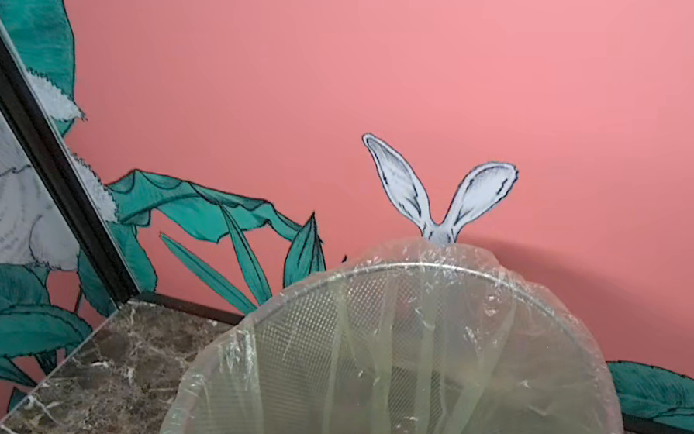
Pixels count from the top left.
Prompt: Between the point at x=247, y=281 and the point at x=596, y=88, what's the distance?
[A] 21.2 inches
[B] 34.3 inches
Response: A

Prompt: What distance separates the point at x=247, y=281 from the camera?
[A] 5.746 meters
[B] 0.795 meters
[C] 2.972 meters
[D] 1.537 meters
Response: B

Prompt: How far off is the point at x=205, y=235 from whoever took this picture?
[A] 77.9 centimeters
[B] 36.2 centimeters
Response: A

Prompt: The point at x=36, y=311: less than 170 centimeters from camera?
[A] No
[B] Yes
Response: B

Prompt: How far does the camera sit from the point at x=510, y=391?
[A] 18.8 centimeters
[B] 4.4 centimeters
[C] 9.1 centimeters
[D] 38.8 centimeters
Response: D

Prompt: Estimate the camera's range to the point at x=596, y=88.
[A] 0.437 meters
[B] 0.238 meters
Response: A

